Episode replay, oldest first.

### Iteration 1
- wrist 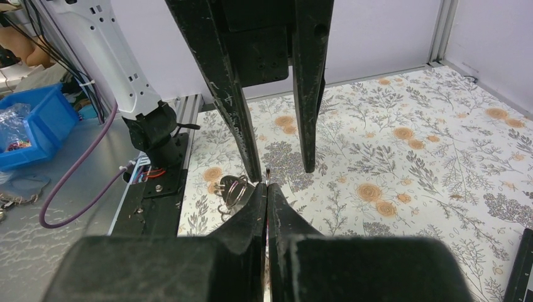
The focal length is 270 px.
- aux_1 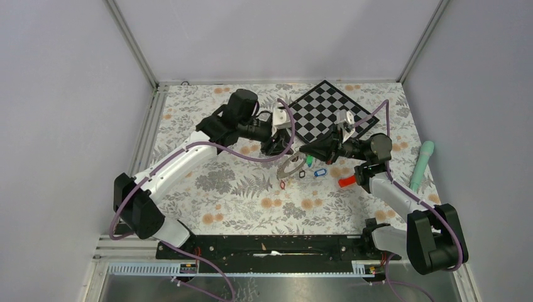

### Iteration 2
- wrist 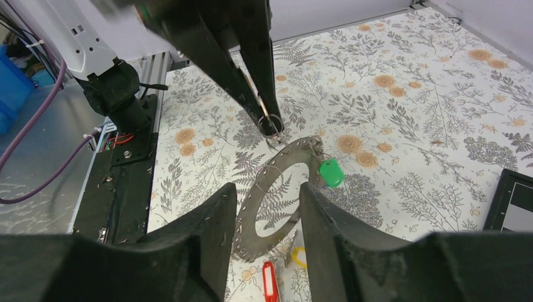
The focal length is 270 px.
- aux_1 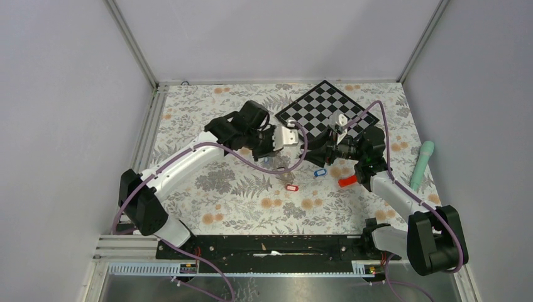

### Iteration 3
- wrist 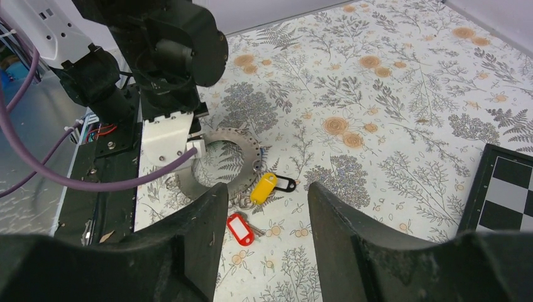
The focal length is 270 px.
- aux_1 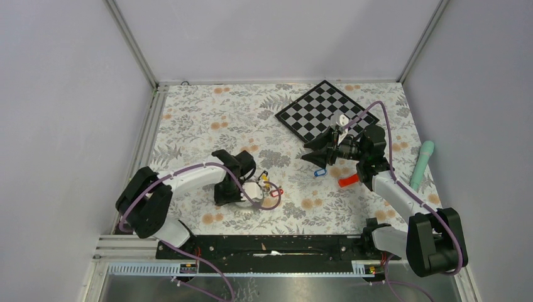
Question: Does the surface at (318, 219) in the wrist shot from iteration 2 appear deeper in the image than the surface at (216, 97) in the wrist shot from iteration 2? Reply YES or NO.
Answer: NO

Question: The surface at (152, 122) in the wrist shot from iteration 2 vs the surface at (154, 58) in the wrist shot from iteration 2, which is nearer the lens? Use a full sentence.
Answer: Depth-wise, of the surface at (152, 122) in the wrist shot from iteration 2 and the surface at (154, 58) in the wrist shot from iteration 2, the nearer is the surface at (152, 122) in the wrist shot from iteration 2.

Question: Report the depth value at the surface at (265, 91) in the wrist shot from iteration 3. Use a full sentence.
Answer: The picture puts the surface at (265, 91) in the wrist shot from iteration 3 at a depth of 52.6 cm.

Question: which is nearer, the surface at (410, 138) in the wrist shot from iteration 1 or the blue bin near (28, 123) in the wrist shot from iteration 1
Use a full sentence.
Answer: Of the surface at (410, 138) in the wrist shot from iteration 1 and the blue bin near (28, 123) in the wrist shot from iteration 1, the one in front from the camera's view is the surface at (410, 138) in the wrist shot from iteration 1.

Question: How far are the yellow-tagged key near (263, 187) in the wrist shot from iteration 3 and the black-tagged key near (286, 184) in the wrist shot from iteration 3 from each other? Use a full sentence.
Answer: Between the yellow-tagged key near (263, 187) in the wrist shot from iteration 3 and the black-tagged key near (286, 184) in the wrist shot from iteration 3, the distance is 3.5 cm.

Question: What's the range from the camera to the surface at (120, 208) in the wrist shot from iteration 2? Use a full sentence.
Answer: The camera sees the surface at (120, 208) in the wrist shot from iteration 2 at a depth of 43.4 cm.

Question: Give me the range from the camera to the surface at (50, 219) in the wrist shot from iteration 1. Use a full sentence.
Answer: The surface at (50, 219) in the wrist shot from iteration 1 lies at roughly 53.3 cm from the camera.

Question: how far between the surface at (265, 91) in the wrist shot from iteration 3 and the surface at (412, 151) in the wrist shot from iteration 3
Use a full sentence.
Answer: The Euclidean distance from the surface at (265, 91) in the wrist shot from iteration 3 to the surface at (412, 151) in the wrist shot from iteration 3 measures 28.0 cm.

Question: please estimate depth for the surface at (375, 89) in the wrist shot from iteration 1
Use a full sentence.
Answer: The range from the camera to the surface at (375, 89) in the wrist shot from iteration 1 is 70.2 cm.

